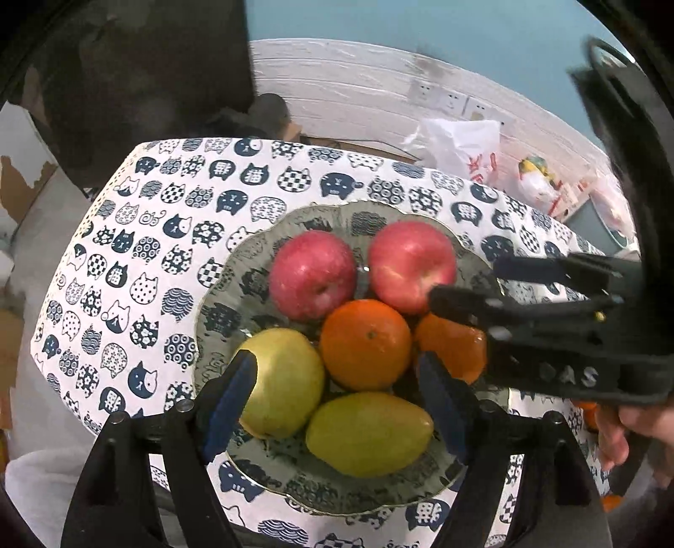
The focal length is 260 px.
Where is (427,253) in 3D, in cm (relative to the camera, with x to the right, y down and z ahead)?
(6.6, -2.2, 17.7)

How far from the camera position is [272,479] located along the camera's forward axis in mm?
146

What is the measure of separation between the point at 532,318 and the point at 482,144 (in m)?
0.699

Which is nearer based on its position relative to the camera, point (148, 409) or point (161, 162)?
point (148, 409)

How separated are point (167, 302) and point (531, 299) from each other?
386 mm

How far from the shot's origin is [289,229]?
224mm

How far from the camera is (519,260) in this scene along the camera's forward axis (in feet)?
0.486

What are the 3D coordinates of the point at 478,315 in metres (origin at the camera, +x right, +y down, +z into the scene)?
(0.061, 0.013, 0.099)

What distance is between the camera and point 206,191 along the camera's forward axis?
28.3 centimetres

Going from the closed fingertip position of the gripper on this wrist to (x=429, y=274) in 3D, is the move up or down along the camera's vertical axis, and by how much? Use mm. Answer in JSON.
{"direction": "up", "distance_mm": 42}

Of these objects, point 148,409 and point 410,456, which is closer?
point 410,456

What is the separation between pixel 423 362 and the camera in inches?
4.23

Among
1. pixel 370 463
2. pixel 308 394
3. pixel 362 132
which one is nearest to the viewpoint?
pixel 370 463

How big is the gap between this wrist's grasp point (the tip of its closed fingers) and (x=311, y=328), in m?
0.076

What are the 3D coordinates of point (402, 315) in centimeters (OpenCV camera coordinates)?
(4.9, 2.3, 18.7)

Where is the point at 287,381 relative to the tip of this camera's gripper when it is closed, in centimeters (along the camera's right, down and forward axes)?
(-3.0, 2.5, 1.9)

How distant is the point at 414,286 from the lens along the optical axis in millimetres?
177

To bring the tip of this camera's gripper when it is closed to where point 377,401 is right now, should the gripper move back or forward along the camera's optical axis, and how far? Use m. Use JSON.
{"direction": "forward", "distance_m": 0.020}

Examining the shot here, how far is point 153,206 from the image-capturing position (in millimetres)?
273

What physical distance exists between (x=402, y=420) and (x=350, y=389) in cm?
4.5

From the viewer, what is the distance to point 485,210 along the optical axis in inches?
10.23

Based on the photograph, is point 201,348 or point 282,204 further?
point 282,204

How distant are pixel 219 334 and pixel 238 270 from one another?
2.34 inches

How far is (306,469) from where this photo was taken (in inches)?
6.40

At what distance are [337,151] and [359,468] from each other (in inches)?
12.48

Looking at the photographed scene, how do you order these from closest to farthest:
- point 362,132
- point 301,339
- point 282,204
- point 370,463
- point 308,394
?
1. point 370,463
2. point 308,394
3. point 301,339
4. point 282,204
5. point 362,132

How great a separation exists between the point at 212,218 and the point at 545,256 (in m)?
0.419
